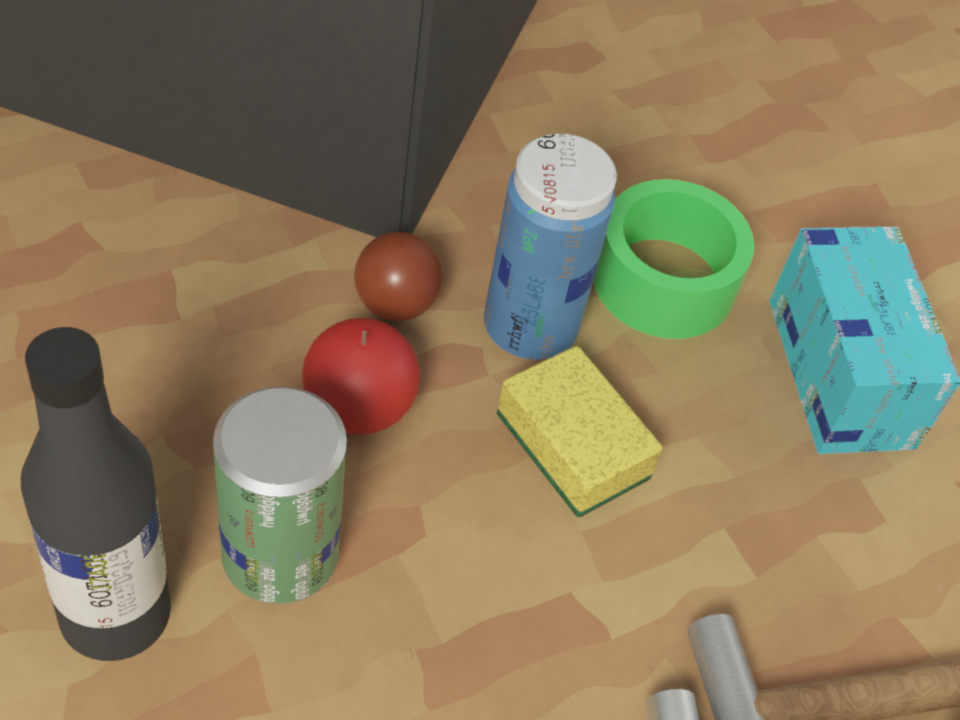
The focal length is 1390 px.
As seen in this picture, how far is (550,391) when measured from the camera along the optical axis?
837 millimetres

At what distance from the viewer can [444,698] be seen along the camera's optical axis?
750 mm

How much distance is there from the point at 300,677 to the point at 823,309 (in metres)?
0.386

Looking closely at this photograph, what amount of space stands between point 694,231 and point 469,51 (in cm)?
19.6

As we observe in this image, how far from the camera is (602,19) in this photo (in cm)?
111.0

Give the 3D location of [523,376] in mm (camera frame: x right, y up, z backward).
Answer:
(26, -10, -842)

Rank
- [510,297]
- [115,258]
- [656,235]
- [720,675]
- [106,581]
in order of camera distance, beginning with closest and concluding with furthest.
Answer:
[106,581], [720,675], [510,297], [115,258], [656,235]

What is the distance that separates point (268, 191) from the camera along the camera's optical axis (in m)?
0.946

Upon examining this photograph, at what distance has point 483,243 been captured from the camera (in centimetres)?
95.1

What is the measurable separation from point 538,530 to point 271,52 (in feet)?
1.087

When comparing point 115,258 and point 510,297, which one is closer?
point 510,297

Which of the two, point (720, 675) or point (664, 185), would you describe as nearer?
point (720, 675)

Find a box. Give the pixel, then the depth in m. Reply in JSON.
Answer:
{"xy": [862, 340], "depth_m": 0.838}

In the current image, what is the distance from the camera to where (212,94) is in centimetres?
89.3

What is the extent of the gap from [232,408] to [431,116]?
269mm

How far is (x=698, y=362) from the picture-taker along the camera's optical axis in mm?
910

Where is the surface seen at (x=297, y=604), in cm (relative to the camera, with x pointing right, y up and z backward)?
(-10.1, -13.6, -77.3)

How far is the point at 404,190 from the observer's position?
2.965 ft
